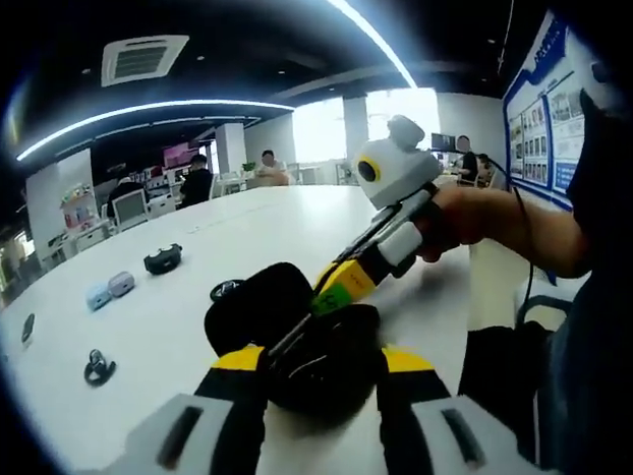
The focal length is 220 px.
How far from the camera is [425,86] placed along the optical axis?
10.974 feet

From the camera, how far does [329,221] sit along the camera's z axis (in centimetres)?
45.0

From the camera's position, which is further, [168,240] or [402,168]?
[168,240]

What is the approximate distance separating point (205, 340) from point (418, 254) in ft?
0.73

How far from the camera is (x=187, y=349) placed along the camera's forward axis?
14.1cm

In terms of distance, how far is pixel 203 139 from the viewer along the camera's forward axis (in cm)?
576.0

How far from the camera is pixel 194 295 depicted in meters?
0.22

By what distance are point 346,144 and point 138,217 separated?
14.678 feet

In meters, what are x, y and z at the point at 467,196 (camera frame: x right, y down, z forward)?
(0.148, -0.042, 0.172)

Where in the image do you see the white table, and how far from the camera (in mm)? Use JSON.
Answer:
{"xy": [174, 308], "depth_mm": 195}

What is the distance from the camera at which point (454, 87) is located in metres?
2.97

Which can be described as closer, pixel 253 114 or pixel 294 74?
pixel 294 74

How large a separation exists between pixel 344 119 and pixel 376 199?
5263 mm

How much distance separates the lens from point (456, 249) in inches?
10.57

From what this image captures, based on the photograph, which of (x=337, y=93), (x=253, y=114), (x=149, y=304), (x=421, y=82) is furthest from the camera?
(x=253, y=114)

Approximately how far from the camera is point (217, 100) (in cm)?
342.7

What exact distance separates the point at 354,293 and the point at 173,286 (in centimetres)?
24.4

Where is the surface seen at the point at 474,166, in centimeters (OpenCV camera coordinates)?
(242.6, -114.3, 253.1)
